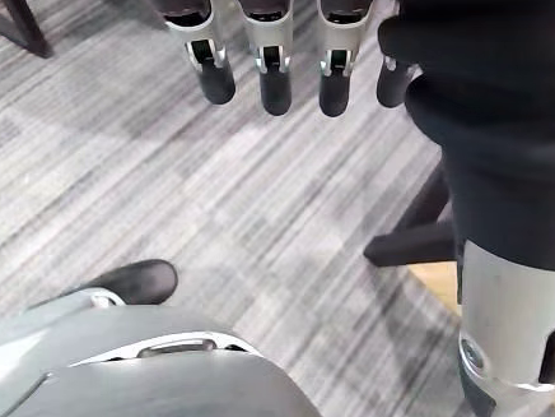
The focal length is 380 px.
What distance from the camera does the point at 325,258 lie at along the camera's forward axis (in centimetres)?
60.7

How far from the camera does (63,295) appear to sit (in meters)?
0.513

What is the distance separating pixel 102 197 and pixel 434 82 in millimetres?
561

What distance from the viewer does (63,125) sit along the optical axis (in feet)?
1.867

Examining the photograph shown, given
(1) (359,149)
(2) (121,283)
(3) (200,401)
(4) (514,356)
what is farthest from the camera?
(1) (359,149)

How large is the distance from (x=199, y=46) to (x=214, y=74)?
17 mm

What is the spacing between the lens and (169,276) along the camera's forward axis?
1.788 ft

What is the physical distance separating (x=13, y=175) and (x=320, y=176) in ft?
1.408

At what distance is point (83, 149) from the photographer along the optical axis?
0.567m

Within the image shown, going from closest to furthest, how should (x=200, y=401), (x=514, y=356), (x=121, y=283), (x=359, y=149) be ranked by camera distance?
1. (x=514, y=356)
2. (x=200, y=401)
3. (x=121, y=283)
4. (x=359, y=149)

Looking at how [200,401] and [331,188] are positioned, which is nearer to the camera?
[200,401]

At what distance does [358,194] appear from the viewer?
2.114 feet

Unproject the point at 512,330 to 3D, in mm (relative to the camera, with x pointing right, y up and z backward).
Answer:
(55, -28, -84)

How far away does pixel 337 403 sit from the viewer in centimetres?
56.4

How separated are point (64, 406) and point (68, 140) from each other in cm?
50.2

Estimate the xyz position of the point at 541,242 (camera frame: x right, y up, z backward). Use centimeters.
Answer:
(4.9, -0.6, -6.6)

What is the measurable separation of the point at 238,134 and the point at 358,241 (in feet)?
0.857

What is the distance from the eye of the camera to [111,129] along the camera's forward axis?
0.580 m

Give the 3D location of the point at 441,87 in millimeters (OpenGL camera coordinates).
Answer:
(29, 21, -65)

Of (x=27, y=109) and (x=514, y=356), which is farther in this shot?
(x=27, y=109)

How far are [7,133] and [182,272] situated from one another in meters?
0.298

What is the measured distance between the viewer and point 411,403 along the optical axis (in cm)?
58.7
